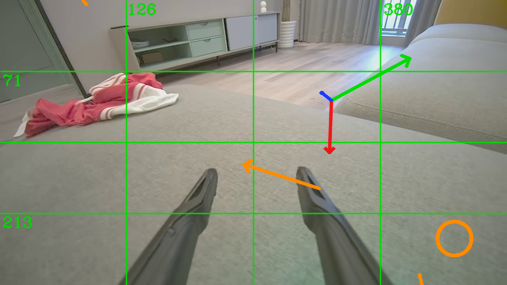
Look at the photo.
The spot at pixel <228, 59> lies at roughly 104.5 inches from the camera.
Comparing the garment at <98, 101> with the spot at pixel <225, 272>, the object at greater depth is the garment at <98, 101>.
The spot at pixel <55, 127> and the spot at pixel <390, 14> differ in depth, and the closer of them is the spot at pixel <55, 127>.
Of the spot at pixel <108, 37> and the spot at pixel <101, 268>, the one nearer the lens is the spot at pixel <101, 268>.
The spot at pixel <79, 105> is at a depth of 14.4 inches.
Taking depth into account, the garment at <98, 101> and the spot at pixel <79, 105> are 2.5 inches apart.
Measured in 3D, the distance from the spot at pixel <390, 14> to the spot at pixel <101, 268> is 155.7 inches.
